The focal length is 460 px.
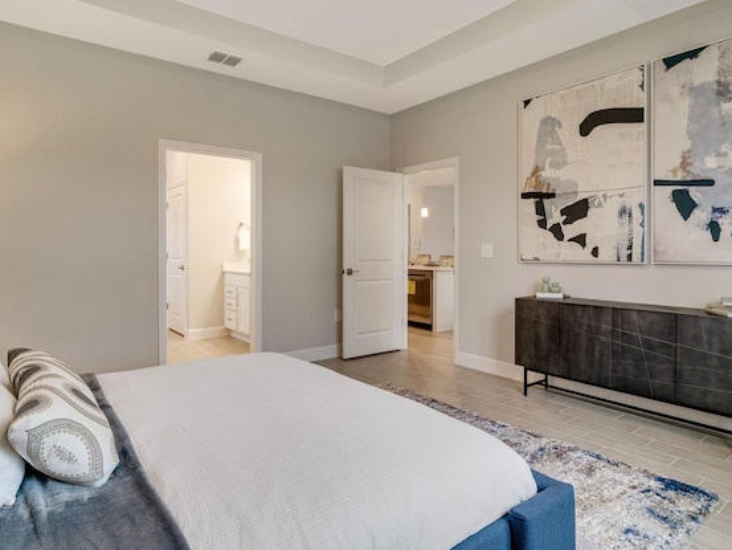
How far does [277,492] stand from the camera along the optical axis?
1.06 meters

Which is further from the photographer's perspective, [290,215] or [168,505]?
[290,215]

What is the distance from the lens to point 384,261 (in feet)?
17.3

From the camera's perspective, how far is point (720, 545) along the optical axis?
1836 millimetres

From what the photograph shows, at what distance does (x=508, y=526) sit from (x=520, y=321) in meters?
2.65

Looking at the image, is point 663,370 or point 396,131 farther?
point 396,131

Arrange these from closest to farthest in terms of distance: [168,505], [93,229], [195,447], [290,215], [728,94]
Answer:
[168,505] < [195,447] < [728,94] < [93,229] < [290,215]

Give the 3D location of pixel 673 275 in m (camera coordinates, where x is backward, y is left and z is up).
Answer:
(-3.14, -2.10, 0.00)

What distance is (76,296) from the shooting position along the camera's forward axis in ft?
11.7

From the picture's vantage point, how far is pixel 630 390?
10.00 feet

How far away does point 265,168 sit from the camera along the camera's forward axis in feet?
14.8

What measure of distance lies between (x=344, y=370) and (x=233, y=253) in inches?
110

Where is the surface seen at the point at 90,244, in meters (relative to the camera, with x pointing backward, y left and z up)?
(-3.61, 2.13, 0.24)

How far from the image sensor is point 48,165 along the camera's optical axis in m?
3.42

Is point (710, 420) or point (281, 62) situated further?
point (281, 62)

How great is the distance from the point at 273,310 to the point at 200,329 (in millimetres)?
2074

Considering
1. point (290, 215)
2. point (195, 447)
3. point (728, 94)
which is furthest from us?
point (290, 215)

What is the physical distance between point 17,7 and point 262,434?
335 cm

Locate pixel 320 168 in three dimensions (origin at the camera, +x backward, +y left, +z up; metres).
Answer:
(-4.91, 0.48, 1.13)

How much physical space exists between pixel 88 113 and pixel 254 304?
207 centimetres

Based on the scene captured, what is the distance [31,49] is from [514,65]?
3.71 m

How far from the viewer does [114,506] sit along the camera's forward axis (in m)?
1.01

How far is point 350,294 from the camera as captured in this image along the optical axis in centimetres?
496
